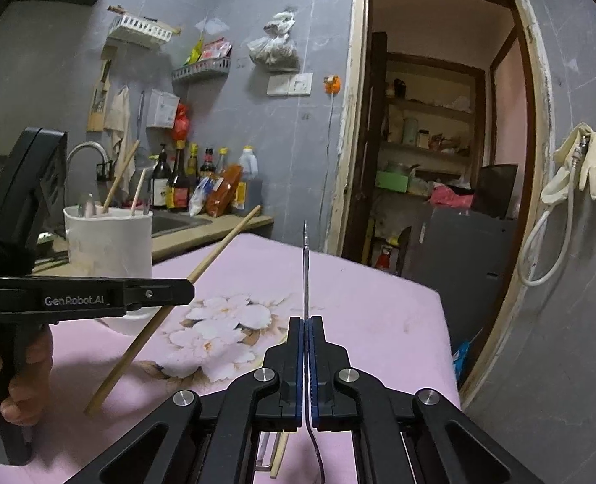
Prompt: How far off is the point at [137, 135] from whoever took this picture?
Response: ~829 mm

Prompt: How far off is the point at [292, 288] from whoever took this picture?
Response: ~389 mm

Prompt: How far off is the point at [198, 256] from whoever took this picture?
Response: ~484 mm

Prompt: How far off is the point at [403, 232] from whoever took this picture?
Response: ~1716 mm

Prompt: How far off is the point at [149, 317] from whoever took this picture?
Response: ~242 mm

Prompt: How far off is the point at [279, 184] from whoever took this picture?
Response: ~916 mm

